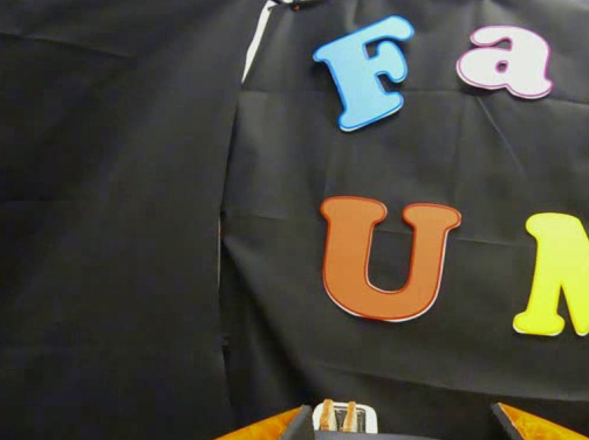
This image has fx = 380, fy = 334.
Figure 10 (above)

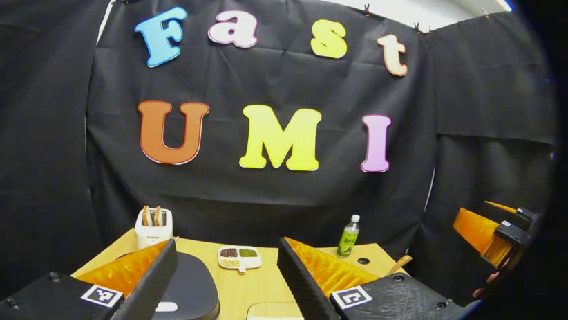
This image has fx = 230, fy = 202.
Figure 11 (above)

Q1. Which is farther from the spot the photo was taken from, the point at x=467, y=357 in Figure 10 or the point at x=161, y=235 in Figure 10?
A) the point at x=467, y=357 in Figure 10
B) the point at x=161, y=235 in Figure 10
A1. B

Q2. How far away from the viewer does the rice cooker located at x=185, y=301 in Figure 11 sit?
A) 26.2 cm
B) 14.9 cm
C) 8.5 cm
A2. A

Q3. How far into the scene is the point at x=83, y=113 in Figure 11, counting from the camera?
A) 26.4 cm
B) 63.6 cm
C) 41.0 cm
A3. B

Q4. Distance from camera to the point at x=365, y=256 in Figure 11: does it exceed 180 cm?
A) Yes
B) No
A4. B

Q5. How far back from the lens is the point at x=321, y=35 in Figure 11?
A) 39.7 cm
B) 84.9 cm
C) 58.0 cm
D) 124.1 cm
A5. B

